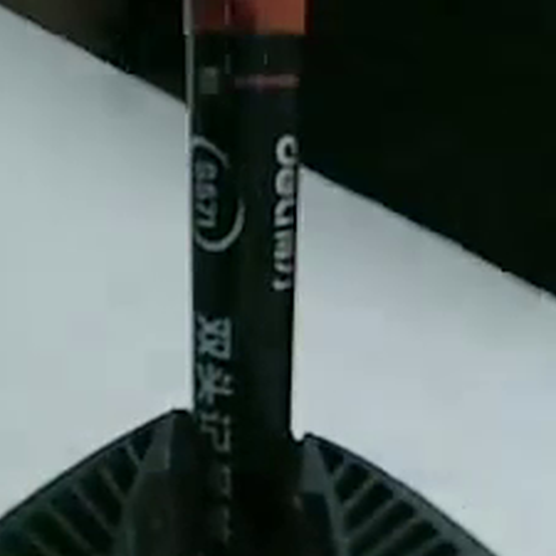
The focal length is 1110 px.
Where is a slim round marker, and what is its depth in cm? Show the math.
Pixel: (245, 50)
Edge pixels: (191, 271), (295, 271)
Apparent size = 295 - 191 = 104 px
Physical size ≈ 1.2 cm
Distance = focal length · physical size / apparent size = 1110 · 1.2 / 104 = 12.8 cm
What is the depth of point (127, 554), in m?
0.108
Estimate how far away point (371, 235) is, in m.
0.490
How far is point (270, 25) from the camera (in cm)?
12.2
